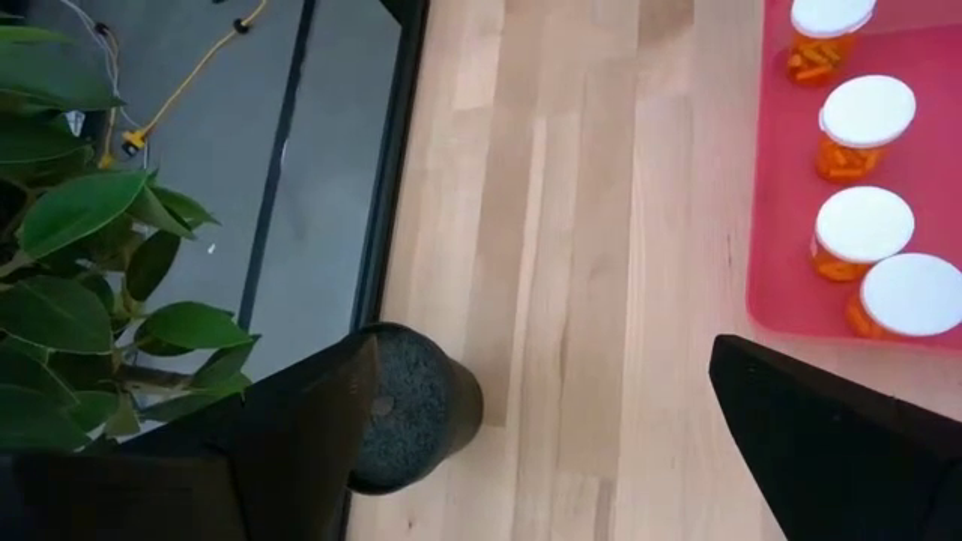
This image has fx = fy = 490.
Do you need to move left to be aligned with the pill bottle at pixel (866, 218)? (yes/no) No
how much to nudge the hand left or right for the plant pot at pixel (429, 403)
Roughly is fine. 2 inches to the left
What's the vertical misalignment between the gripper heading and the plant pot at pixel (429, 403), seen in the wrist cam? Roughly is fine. 6 inches down
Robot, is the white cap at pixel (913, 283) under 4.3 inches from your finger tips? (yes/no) No
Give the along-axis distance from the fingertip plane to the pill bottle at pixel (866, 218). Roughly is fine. 7 inches
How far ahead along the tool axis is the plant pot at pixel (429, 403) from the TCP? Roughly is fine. 8 inches
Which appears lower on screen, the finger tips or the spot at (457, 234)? The finger tips
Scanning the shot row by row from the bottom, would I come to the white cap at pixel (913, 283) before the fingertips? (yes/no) No
